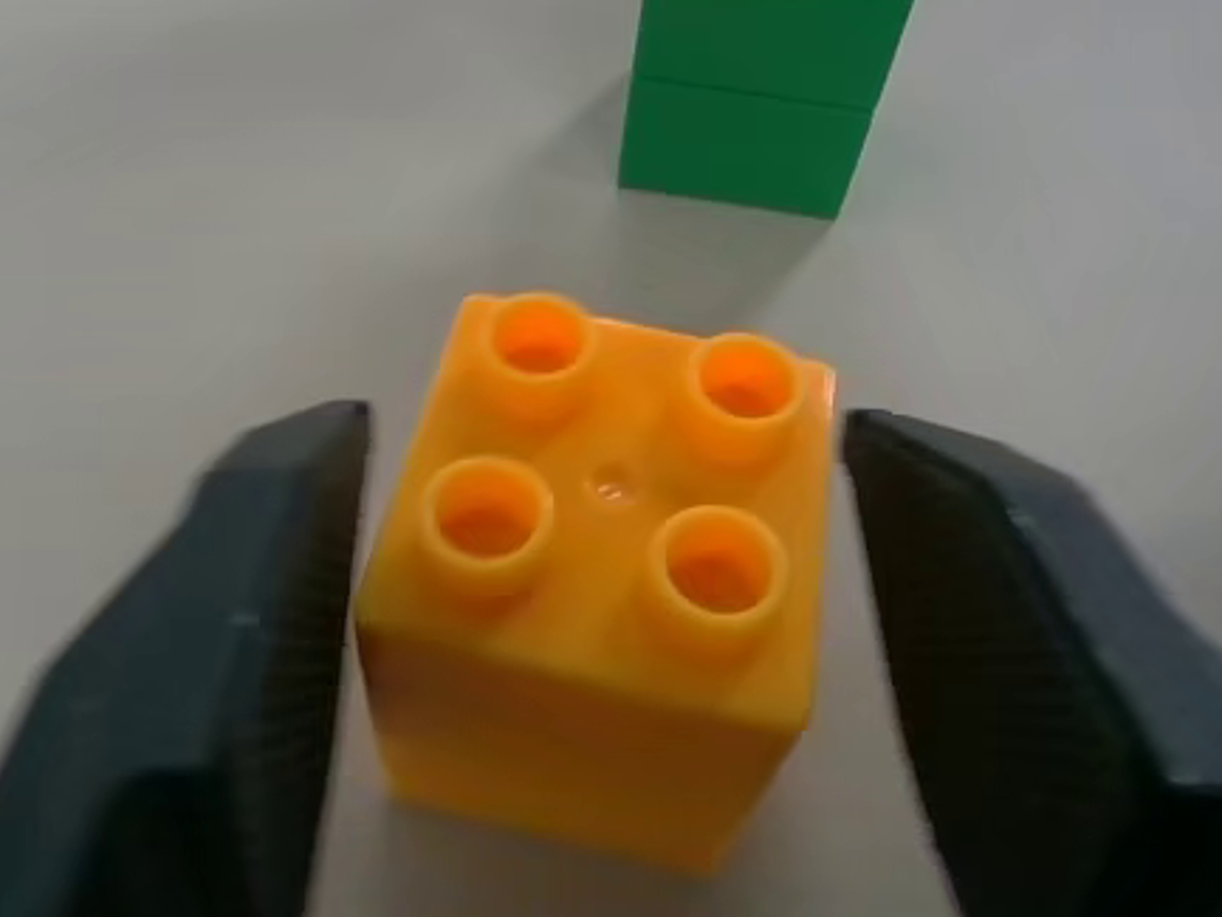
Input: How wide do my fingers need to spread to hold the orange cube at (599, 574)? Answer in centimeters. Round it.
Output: A grasp on the orange cube at (599, 574) requires a jaw opening of about 3 centimeters.
